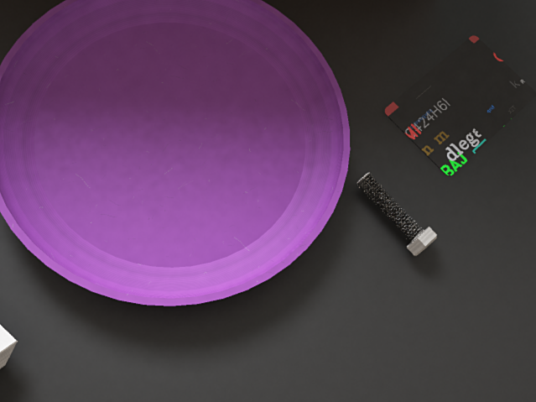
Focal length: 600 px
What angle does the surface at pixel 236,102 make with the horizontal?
Roughly 0 deg.
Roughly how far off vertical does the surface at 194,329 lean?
Roughly 90 deg.
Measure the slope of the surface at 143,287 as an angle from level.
Roughly 35 deg.
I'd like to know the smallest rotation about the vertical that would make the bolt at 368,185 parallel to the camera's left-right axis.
Roughly 48 deg.
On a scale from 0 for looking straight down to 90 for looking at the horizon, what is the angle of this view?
Roughly 21 deg.
